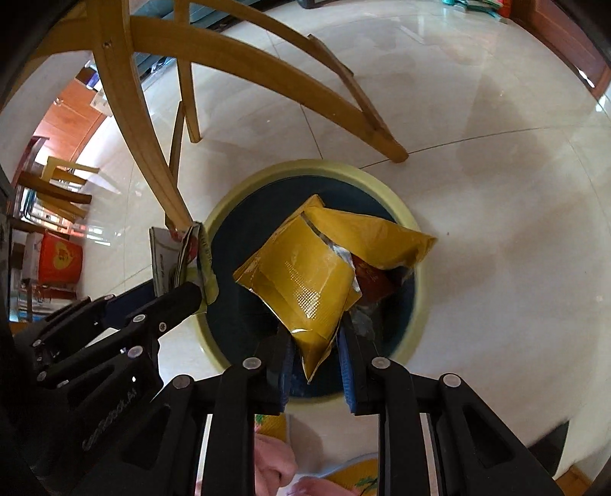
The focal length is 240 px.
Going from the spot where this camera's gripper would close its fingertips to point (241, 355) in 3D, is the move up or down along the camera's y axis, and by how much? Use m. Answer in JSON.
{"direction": "down", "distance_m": 0.067}

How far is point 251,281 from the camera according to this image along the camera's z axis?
0.382 ft

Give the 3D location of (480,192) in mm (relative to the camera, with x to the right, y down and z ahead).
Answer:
(328, -140, 370)

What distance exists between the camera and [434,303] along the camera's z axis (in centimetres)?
37.5

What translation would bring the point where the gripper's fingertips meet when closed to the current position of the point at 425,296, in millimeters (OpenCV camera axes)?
(88, -10, 44)

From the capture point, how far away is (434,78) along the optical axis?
42.4cm

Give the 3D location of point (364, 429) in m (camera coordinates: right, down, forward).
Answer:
(0.096, 0.330, 0.374)

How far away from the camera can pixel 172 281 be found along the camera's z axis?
0.112 metres

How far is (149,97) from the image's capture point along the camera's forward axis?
0.889 metres

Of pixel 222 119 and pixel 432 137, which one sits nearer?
pixel 432 137

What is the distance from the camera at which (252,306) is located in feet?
1.004

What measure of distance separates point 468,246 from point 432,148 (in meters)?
0.215

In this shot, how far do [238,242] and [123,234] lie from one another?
760 mm

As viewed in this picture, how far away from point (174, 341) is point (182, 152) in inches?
23.16

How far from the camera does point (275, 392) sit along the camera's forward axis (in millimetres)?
68

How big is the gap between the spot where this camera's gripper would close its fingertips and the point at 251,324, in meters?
0.189

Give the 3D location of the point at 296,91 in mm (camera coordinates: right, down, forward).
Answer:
(-21, -190, 210)

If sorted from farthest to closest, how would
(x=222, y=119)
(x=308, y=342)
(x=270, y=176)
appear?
(x=222, y=119) > (x=270, y=176) > (x=308, y=342)

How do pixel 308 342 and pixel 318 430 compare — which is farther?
pixel 318 430

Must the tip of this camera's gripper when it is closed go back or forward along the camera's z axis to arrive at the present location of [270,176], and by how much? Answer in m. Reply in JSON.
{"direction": "forward", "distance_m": 0.090}

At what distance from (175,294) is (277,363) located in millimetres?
66

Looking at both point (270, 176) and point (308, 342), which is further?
point (270, 176)

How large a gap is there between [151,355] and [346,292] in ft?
0.304

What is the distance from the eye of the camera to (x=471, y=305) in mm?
354

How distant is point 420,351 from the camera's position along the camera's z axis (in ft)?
1.220

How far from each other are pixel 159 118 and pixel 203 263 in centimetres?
113.8

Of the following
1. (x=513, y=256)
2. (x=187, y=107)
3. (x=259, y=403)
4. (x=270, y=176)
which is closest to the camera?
(x=259, y=403)
